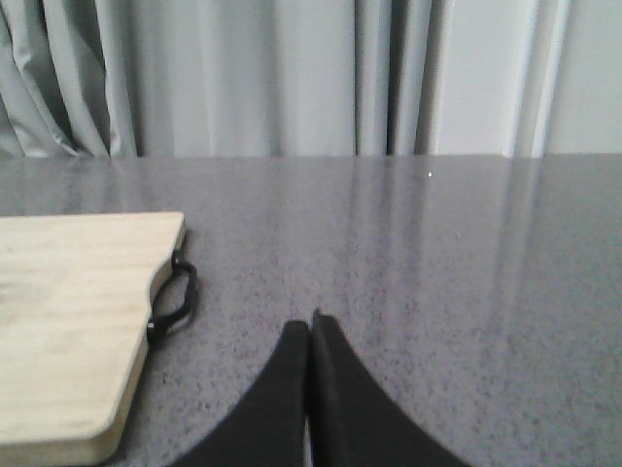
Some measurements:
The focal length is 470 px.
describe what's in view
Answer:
A pale wooden board with a black handle on its right edge lies at the left of a dark speckled surface, with light grey curtains behind and a dark pointed gripper tip at the bottom.
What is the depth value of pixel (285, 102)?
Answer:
about 29.7 in
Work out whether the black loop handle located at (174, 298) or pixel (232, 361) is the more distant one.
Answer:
the black loop handle located at (174, 298)
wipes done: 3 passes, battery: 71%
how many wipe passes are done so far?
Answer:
3 passes are done.
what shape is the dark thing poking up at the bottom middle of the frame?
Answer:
a pointed wedge, roughly triangular
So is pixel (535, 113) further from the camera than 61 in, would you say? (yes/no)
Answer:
no
